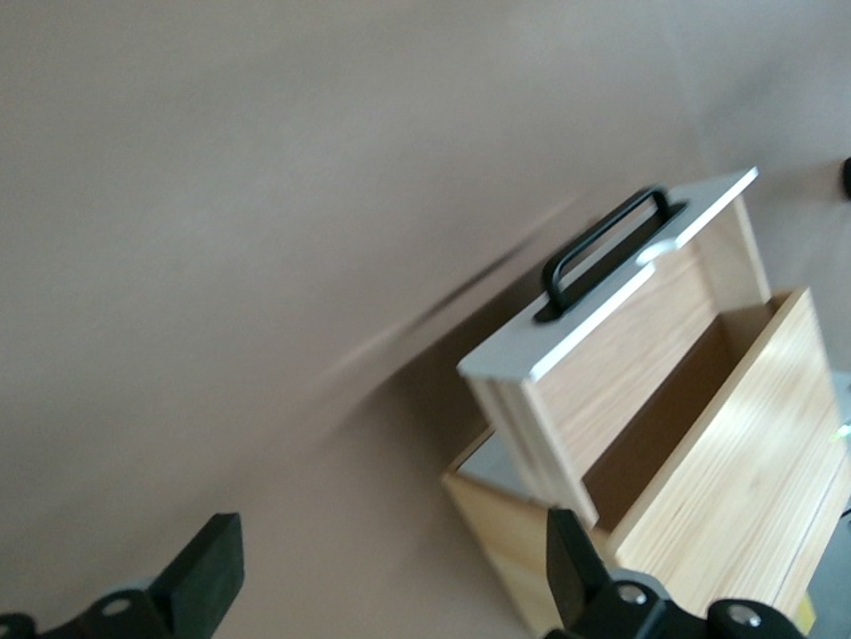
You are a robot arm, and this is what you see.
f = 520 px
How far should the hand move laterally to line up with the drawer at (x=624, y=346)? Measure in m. right by 0.189
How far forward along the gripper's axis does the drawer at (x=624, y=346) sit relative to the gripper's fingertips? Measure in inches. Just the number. 12.3
